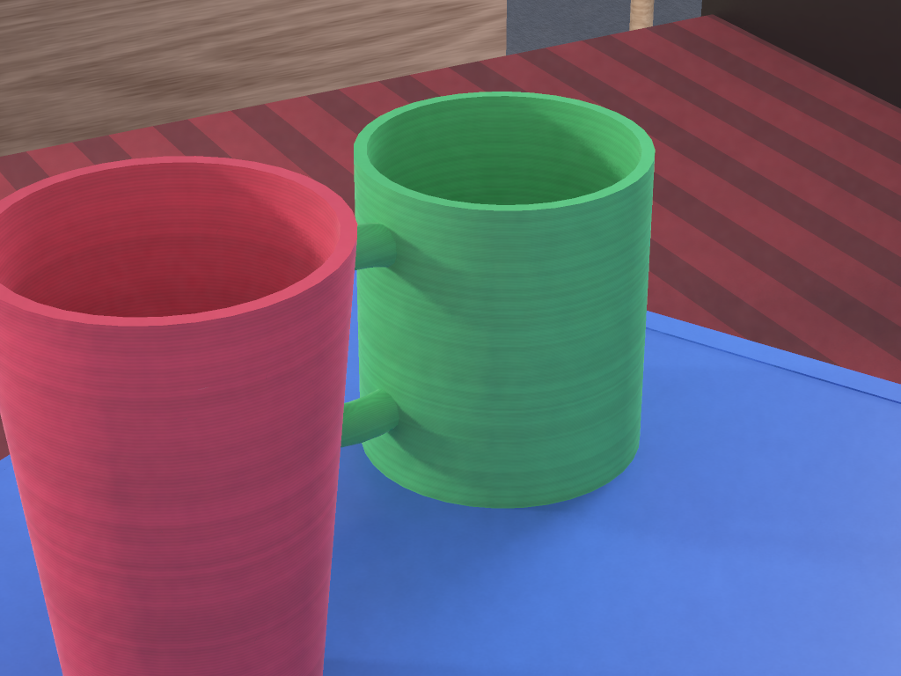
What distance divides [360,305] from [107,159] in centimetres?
60.4

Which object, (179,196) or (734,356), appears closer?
(179,196)

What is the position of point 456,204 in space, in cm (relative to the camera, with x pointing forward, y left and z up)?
(43.3, -0.1, 2.9)

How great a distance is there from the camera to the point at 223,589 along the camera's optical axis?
35.0 cm

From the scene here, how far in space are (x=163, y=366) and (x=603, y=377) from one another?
0.528 feet

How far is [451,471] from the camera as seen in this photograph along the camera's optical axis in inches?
18.30

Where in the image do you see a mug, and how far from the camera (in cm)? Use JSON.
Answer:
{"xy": [501, 296], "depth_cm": 44.0}

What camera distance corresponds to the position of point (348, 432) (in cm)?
45.9

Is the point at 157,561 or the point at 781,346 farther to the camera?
the point at 781,346

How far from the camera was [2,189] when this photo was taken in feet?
3.33

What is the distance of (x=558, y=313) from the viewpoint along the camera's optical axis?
0.45m

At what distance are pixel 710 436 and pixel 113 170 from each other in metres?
0.19

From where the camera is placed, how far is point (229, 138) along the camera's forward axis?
1.07 meters

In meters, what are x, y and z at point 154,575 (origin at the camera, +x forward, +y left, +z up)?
(0.346, 0.051, -0.041)

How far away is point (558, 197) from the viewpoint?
19.60 inches

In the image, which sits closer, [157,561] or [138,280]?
[157,561]

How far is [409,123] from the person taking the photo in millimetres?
482

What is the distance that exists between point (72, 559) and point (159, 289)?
59 mm
